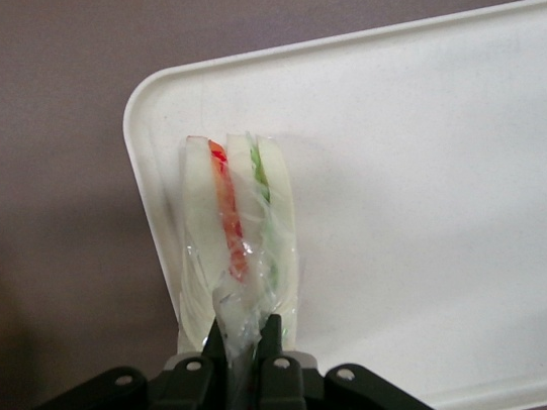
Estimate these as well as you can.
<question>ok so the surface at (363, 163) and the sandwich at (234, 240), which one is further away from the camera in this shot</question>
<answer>The surface at (363, 163).</answer>
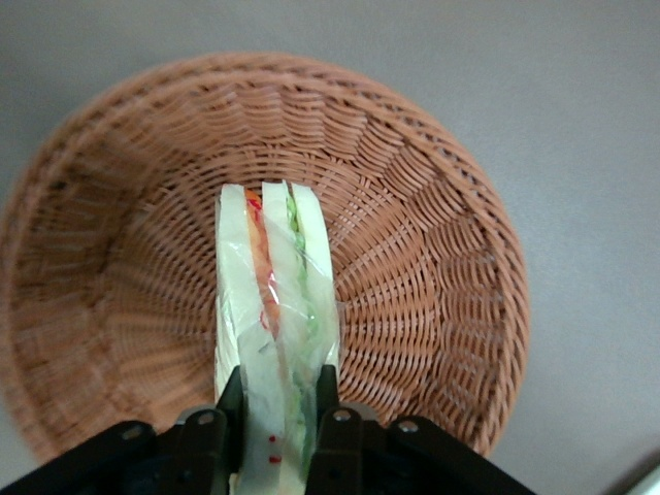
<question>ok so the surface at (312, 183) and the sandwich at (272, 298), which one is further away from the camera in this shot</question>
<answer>The surface at (312, 183).</answer>
